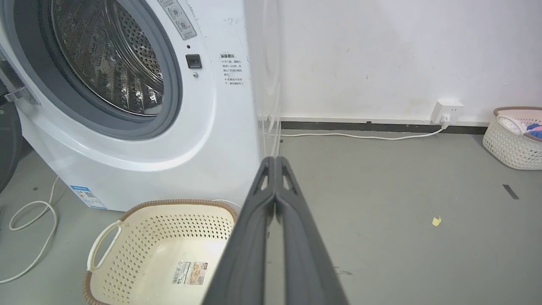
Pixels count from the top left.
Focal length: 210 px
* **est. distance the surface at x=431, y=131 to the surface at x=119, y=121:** 116 centimeters
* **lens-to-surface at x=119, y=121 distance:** 49 centimeters
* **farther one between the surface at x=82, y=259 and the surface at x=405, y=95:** The surface at x=405, y=95
